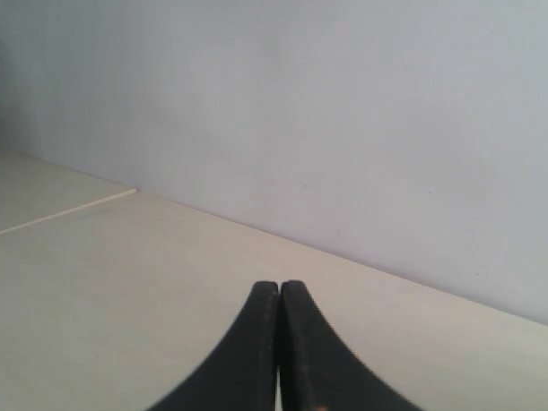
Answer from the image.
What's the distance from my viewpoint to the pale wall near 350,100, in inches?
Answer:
30.6 in.
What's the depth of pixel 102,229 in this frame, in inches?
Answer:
37.8 in.
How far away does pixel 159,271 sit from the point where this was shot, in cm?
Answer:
80.5 cm.
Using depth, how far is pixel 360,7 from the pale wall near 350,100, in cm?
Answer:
15.1 cm.
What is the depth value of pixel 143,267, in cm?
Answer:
81.9 cm.
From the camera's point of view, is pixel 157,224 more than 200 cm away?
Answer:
No.
